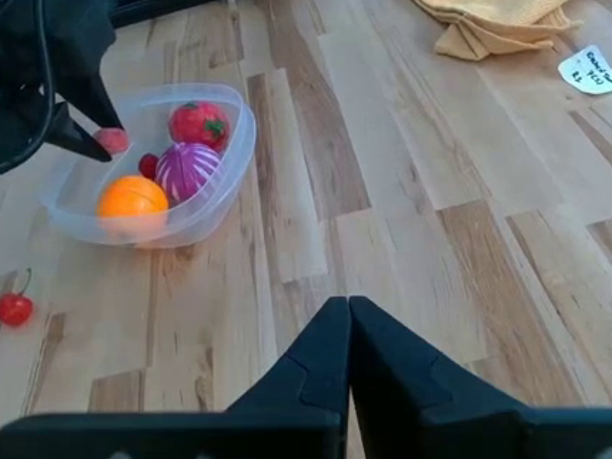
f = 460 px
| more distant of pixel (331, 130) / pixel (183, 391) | Pixel (331, 130). |
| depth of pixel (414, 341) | 3.2 inches. |
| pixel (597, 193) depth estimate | 13.1 inches. |
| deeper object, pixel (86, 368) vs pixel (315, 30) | Pixel (315, 30). |
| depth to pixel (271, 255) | 14.0 inches. |
